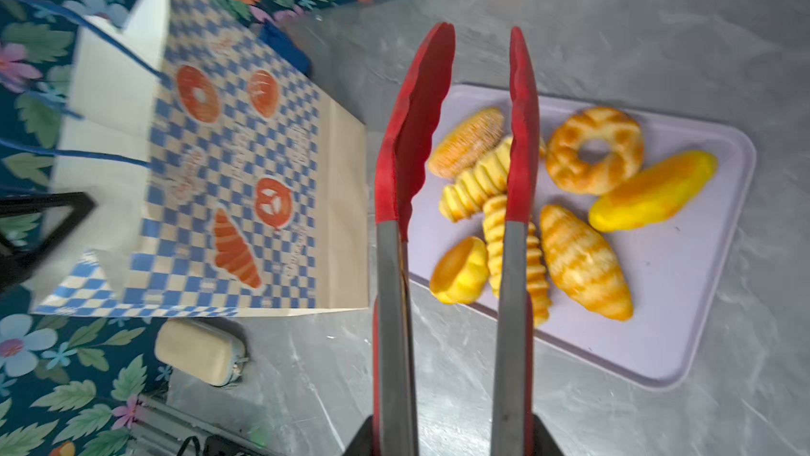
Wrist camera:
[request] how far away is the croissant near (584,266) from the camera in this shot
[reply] 331 millimetres.
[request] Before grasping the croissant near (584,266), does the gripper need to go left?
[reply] No
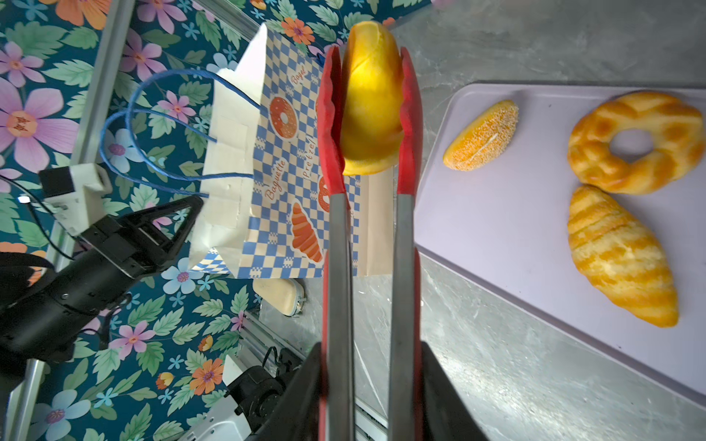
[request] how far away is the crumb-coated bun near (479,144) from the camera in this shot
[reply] 329 millimetres.
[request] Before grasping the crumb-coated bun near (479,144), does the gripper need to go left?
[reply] No
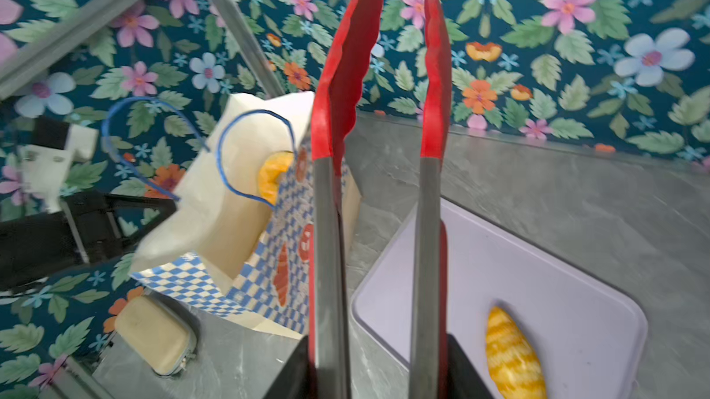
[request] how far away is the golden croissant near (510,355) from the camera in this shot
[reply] 396 millimetres.
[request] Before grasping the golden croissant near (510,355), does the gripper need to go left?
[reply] No
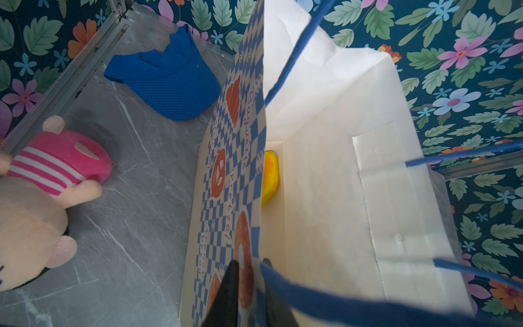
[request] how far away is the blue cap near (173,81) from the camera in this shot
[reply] 349 millimetres.
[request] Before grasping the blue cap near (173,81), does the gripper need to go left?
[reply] Yes
